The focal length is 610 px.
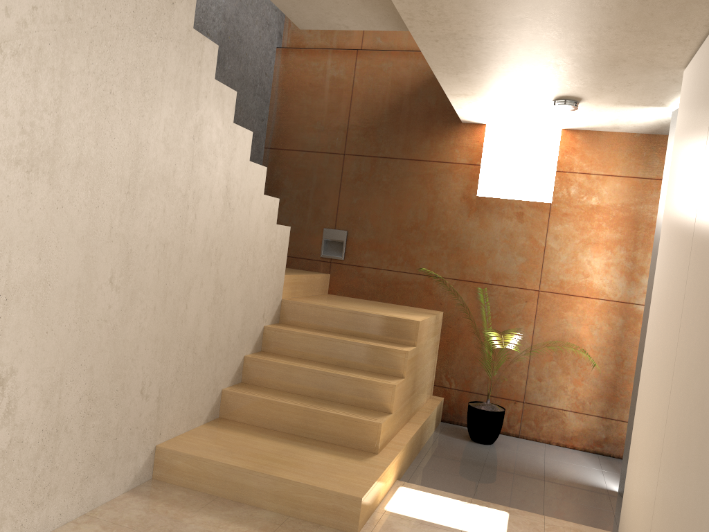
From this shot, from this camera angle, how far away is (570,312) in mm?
4895

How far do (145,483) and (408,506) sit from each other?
4.55 feet

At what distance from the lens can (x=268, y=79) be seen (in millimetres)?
5612

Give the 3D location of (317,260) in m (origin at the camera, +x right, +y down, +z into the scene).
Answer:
(-0.33, -0.05, 5.54)

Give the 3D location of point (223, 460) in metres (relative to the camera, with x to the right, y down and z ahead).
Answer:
(-0.68, 1.00, 3.16)

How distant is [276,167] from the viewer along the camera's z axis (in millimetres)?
5672

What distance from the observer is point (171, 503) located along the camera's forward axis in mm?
2994

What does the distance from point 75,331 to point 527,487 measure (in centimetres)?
287

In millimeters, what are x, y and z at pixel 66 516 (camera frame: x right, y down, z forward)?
(-1254, 1088, 2669)

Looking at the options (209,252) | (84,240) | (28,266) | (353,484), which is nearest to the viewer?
(28,266)

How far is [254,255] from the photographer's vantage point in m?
4.05

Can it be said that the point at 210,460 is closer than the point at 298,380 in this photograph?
Yes

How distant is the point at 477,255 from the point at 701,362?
305 centimetres

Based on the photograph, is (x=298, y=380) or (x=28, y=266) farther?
(x=298, y=380)

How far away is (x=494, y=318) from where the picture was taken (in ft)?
16.7

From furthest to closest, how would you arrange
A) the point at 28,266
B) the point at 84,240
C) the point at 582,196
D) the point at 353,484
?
the point at 582,196 > the point at 353,484 > the point at 84,240 > the point at 28,266

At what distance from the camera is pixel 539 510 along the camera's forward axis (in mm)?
3565

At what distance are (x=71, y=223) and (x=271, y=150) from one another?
3.36 metres

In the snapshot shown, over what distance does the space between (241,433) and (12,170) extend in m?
2.03

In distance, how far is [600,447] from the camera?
482cm

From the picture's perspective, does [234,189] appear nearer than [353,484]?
No

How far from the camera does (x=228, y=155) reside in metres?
3.56

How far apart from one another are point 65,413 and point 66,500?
15.8 inches
